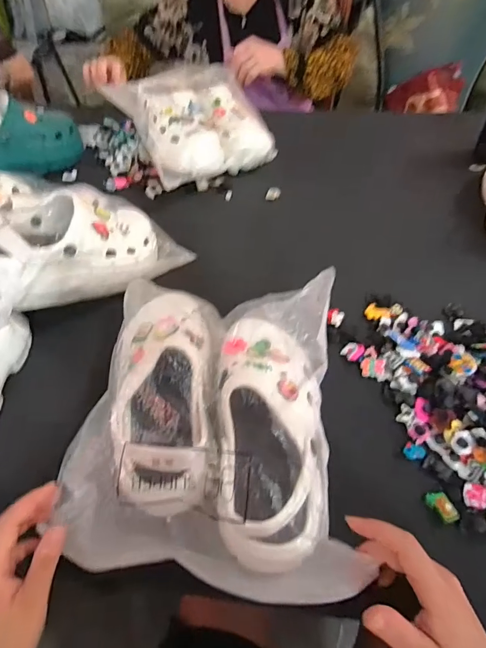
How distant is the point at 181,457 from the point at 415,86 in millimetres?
1420

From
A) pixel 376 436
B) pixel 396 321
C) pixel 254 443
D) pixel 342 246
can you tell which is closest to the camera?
pixel 254 443

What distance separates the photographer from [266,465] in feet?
1.044

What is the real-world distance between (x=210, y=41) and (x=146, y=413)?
110.0 centimetres

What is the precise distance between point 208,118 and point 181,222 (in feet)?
0.726

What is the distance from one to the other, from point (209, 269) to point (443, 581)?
486 millimetres

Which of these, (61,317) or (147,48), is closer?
(61,317)

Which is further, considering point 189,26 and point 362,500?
point 189,26

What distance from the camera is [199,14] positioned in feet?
3.407

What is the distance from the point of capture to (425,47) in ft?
4.102

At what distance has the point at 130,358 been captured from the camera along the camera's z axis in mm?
431

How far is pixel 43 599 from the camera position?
315 mm

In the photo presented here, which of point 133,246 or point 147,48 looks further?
point 147,48

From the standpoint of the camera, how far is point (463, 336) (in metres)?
0.520

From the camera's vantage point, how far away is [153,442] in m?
0.337

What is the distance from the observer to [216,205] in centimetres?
74.2

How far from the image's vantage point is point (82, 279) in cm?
51.8

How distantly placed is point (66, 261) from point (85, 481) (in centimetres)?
26.6

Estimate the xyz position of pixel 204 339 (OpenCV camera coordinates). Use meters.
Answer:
(-0.042, 0.016, 0.431)

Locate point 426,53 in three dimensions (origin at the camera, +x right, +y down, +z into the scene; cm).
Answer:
(58.5, -86.2, 126.2)

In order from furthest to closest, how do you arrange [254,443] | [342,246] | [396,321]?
1. [342,246]
2. [396,321]
3. [254,443]

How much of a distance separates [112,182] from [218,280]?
0.344 metres

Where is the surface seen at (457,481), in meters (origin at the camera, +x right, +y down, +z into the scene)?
(0.217, 0.160, 0.403)
